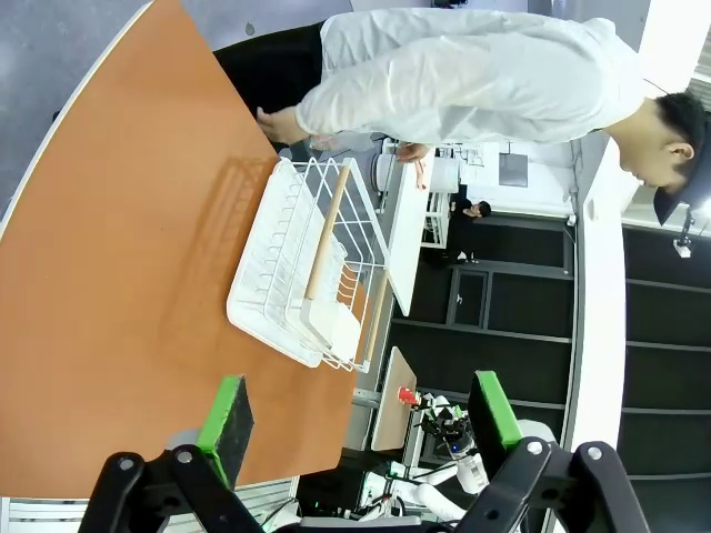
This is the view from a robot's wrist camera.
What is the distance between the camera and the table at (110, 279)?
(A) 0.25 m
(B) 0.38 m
B

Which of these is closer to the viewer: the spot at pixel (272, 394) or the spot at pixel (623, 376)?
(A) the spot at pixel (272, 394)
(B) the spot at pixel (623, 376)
A

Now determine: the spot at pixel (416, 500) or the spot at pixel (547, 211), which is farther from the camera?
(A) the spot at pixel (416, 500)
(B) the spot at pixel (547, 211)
B

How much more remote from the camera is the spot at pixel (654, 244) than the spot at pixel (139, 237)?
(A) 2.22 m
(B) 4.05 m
B

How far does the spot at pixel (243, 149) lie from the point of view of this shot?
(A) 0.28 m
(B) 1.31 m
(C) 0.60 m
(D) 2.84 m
C

